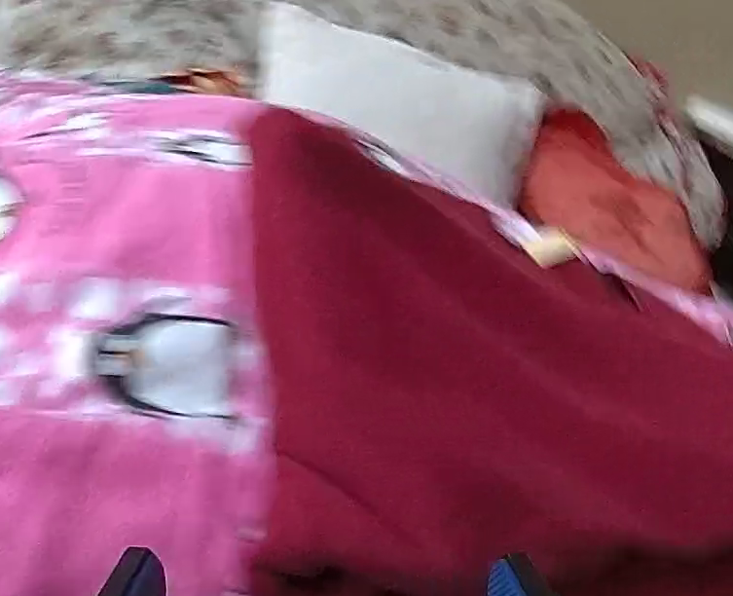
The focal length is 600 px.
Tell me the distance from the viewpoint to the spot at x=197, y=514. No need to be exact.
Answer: 15 centimeters
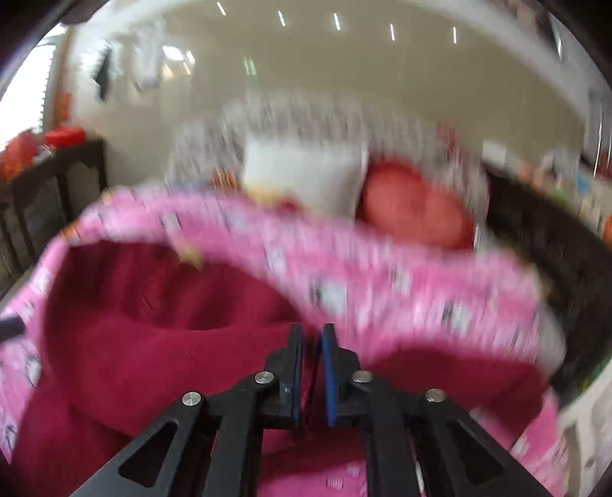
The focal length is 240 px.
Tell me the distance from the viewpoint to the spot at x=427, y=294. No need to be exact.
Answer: 31 centimeters
